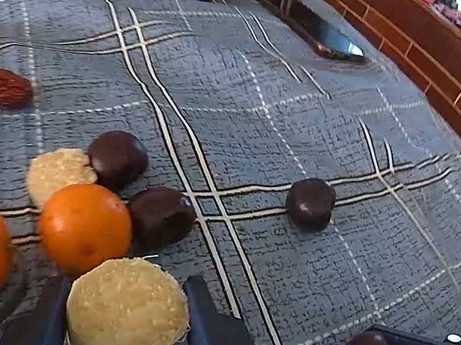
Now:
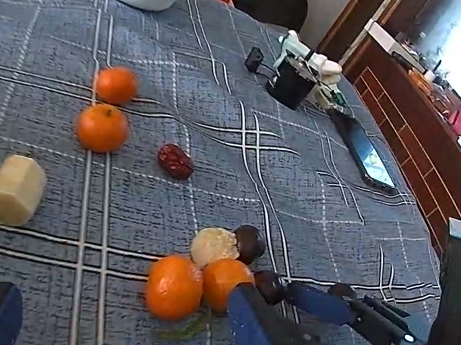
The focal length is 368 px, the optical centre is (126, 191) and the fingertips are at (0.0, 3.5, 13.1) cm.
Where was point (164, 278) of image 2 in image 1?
out of view
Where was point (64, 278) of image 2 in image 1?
out of view
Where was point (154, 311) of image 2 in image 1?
out of view
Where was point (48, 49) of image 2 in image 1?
out of view
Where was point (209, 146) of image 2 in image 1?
[66, 59]
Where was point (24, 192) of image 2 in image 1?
out of view
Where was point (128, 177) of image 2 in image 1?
out of view
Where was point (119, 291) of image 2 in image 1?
out of view
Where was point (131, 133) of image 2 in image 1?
out of view
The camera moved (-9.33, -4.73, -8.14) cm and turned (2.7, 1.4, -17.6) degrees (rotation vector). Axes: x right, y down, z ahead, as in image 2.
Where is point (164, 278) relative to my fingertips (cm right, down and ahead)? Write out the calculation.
Match in image 1: out of view, so can't triangulate
Depth ≈ 19.4 cm
Right of the camera = (x - centre x) · depth / focal length = (164 - 126) · 19.4 / 368 = 2.0 cm
Down from the camera = (y - centre y) · depth / focal length = (278 - 191) · 19.4 / 368 = 4.6 cm
From the fingertips = (right, down, depth) - fingertips = (2.0, 4.6, 19.4) - (0.0, 3.5, 13.1) = (2.0, 1.1, 6.3) cm
Would the fingertips close on that exact spot? no
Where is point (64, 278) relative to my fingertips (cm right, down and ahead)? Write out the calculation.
Match in image 1: out of view, so can't triangulate
Depth ≈ 20.3 cm
Right of the camera = (x - centre x) · depth / focal length = (64 - 126) · 20.3 / 368 = -3.4 cm
Down from the camera = (y - centre y) · depth / focal length = (278 - 191) · 20.3 / 368 = 4.8 cm
From the fingertips = (right, down, depth) - fingertips = (-3.4, 4.8, 20.3) - (0.0, 3.5, 13.1) = (-3.4, 1.3, 7.2) cm
Would the fingertips close on that exact spot? no
